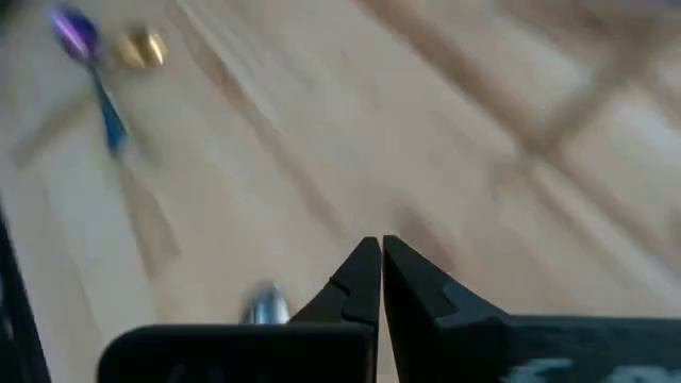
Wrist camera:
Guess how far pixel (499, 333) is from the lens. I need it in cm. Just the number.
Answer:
4
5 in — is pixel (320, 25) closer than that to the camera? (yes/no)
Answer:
No.
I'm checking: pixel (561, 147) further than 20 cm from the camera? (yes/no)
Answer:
No.
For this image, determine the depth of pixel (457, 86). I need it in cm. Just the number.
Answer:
18
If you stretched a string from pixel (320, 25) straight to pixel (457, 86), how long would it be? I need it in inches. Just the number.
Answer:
4
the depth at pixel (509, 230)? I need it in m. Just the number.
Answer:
0.15
